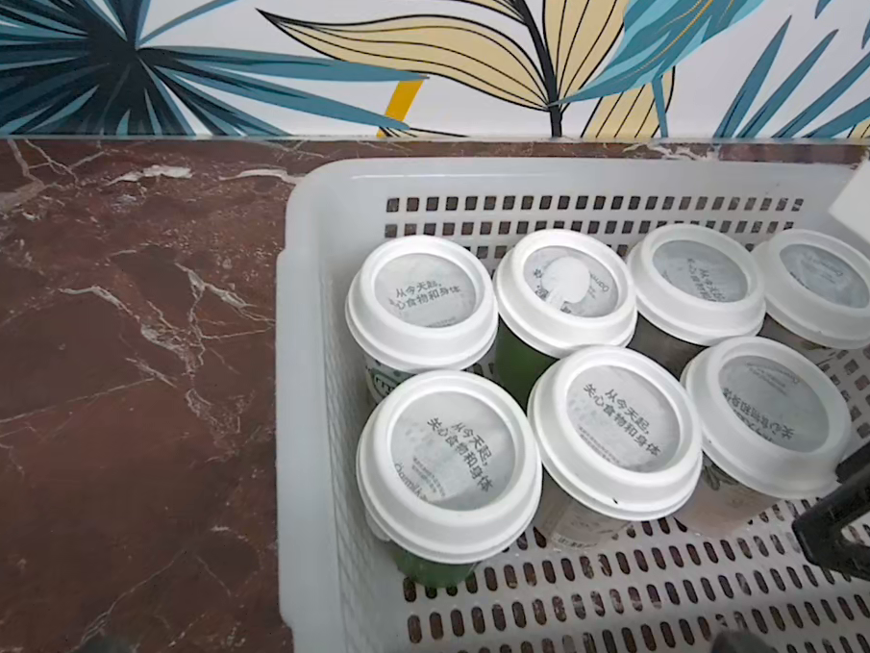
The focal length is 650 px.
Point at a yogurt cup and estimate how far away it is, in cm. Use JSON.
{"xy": [608, 410], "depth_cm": 27.8}
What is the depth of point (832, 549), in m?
0.224
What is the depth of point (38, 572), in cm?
28.1
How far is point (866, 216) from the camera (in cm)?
21.6
